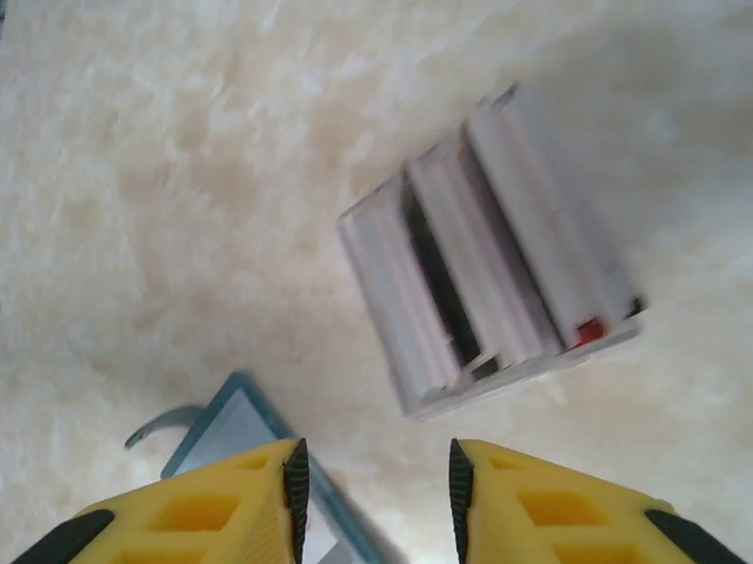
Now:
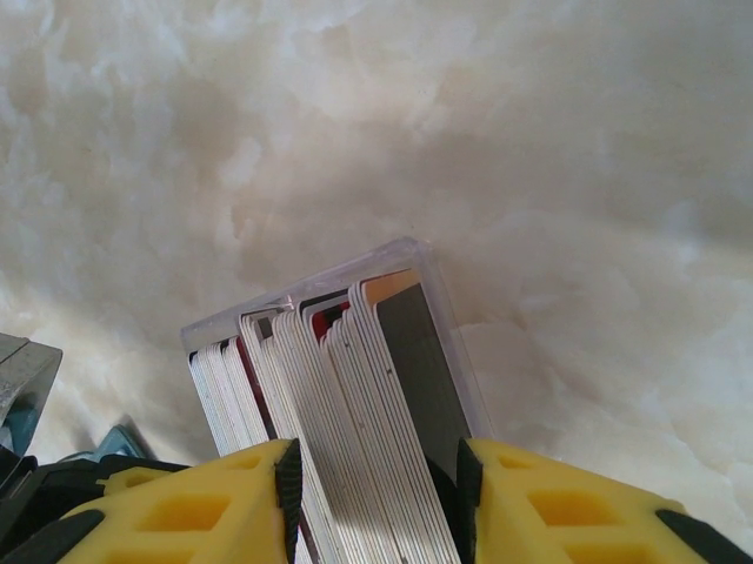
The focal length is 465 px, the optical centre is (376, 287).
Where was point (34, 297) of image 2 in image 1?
[168, 285]
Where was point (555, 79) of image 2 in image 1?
[568, 62]
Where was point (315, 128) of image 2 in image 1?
[415, 116]
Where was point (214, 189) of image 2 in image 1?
[338, 169]
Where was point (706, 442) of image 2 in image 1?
[705, 253]
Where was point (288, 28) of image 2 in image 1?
[396, 64]
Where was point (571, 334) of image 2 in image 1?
[602, 204]
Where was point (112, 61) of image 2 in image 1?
[264, 104]
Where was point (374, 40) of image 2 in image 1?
[453, 61]
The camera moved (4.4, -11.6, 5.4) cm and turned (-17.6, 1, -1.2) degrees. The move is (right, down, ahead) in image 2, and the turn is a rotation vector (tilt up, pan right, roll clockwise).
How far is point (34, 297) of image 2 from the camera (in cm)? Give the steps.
Match in image 1: (168, 285)
Lens distortion: small
Without the rotation = (168, 285) rotated by (17.6, -1, 1.2) degrees = (149, 132)
Disparity in y = 132 - 297 = -165 px
Pixels from centre = 132 - 287 = -155 px
Depth = (focal length * move down - pixels from centre * move ahead) / disparity = (465 * (-11.6) - (-155) * 5.4) / (-165) = (-5394 - (-837)) / (-165) = -4557 / (-165) = 27.6 cm
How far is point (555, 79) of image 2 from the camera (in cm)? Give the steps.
Match in image 1: (568, 62)
Lens distortion: small
Without the rotation = (568, 62) rotated by (17.6, -1, 1.2) degrees = (610, -144)
Disparity in y = -144 - 79 = -223 px
Pixels from centre = -144 - 287 = -431 px
Depth = (focal length * move down - pixels from centre * move ahead) / disparity = (465 * (-11.6) - (-431) * 5.4) / (-223) = (-5394 - (-2327.4)) / (-223) = -3066.6 / (-223) = 13.8 cm
